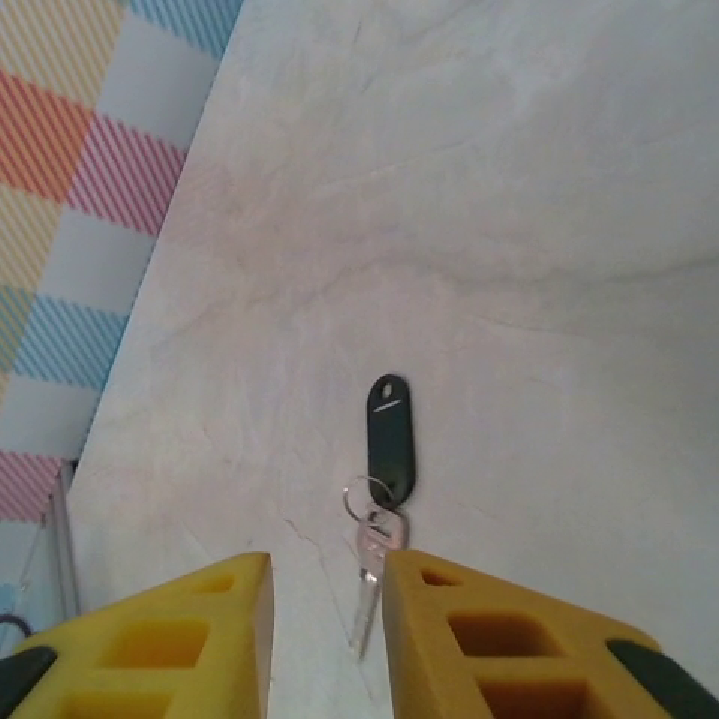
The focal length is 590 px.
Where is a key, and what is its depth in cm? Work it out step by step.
Location: (381, 532)
Endpoints: (369, 633), (384, 509)
Apparent size = sqrt((384 - 369)**2 + (633 - 509)**2) = 125 px
Actual size ~ 4.2 cm
Distance from the camera = focal length * actual size / apparent size = 590 * 4.2 / 125 = 19.8 cm
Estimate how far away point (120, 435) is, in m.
0.48
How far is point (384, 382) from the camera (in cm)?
22.0
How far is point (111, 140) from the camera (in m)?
0.52
